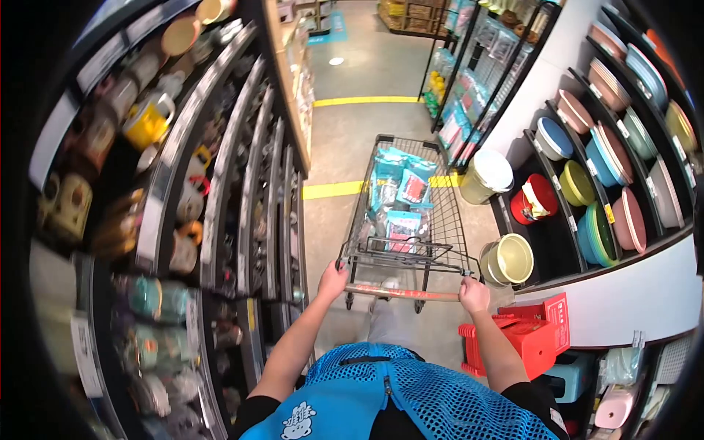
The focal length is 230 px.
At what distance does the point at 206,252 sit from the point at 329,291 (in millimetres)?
303

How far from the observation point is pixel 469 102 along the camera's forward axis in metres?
1.281

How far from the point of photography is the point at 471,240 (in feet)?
5.407

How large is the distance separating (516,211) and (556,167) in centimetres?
52.7

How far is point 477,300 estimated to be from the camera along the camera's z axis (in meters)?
0.544

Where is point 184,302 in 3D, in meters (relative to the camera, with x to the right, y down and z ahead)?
(-0.347, 0.148, 0.295)

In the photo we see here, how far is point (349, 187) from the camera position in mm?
1677

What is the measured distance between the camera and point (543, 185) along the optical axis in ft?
4.227

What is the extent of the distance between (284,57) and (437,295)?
3.893 ft

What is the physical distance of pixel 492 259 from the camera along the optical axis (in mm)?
1304

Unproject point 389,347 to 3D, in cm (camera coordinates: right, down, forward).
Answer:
(4.0, 25.0, 40.4)

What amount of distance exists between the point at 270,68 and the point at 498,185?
1.540 m

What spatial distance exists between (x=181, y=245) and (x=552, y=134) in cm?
173.2

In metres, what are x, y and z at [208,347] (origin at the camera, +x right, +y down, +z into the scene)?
(-0.303, 0.235, 0.294)

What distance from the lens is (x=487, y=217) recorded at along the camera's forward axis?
1.695 metres

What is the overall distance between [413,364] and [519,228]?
1665 millimetres

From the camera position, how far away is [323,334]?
1284 mm

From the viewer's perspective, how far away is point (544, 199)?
1.272 m
